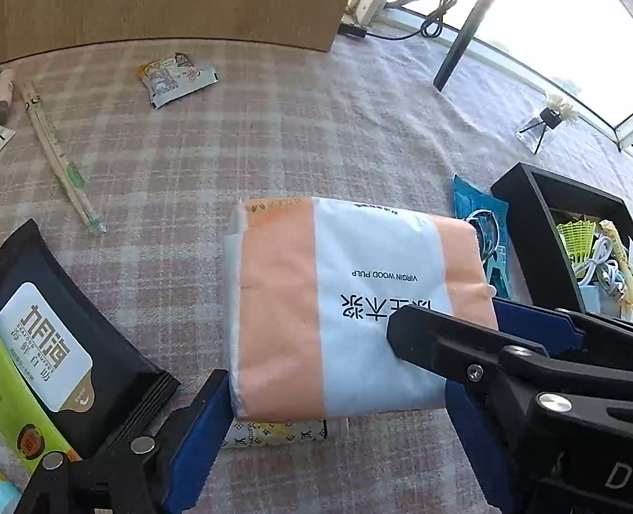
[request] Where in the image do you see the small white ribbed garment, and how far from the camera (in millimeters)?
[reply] This photo doesn't show any small white ribbed garment.
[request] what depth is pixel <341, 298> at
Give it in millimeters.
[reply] about 115 mm
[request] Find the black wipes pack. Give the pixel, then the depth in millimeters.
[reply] <52, 343>, 138 mm
